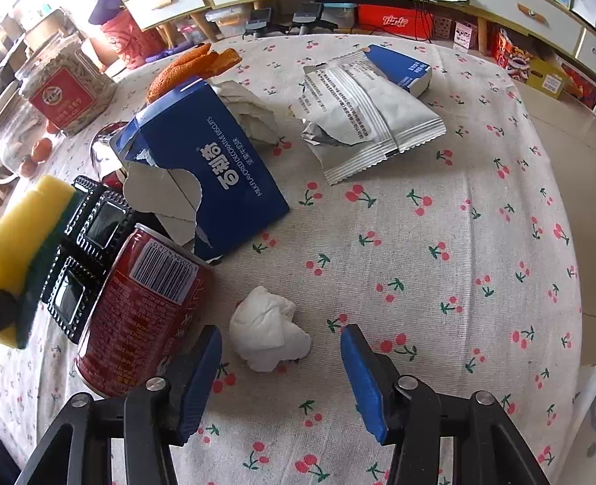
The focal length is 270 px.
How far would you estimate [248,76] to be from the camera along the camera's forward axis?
22.7 cm

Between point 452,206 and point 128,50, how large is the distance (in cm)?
155.5

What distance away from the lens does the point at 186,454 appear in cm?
11.2

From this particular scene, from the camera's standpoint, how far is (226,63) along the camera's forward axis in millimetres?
150

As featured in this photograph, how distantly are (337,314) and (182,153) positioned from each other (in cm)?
11.8

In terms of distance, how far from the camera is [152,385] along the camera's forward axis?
0.223ft

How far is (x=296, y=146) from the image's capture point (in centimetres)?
18.0

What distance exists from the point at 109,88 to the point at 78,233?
0.28m

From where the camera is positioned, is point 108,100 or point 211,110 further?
point 108,100

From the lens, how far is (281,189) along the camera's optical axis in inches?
6.64

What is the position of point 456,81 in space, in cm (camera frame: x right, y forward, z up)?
(14.4, 18.5, 14.7)

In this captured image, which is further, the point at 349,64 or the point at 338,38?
the point at 338,38

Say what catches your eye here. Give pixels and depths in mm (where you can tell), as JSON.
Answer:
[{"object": "silver wrapper", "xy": [365, 122], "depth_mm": 139}, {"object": "torn blue box", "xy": [210, 166], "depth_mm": 140}, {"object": "red can", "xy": [139, 309], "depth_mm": 106}, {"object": "crumpled white tissue", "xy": [270, 333], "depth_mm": 118}, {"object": "cherry-print tablecloth", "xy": [436, 260], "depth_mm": 135}, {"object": "yellow sponge", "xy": [21, 238]}]

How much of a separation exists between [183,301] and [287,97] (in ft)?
0.58

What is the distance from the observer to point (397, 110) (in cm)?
13.4

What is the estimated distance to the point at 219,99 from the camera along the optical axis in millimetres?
134

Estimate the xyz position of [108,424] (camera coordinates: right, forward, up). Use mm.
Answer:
(-57, 54, -54)

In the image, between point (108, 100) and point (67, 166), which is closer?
point (67, 166)
